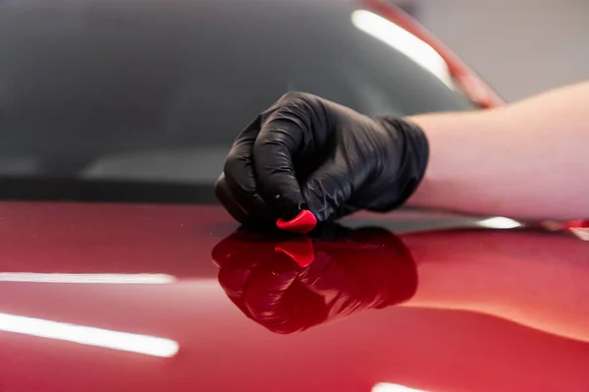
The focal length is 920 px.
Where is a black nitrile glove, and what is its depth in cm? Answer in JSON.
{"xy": [319, 163], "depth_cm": 68.1}
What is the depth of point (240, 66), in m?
0.865
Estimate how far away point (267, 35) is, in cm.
88.6
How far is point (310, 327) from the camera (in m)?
0.461
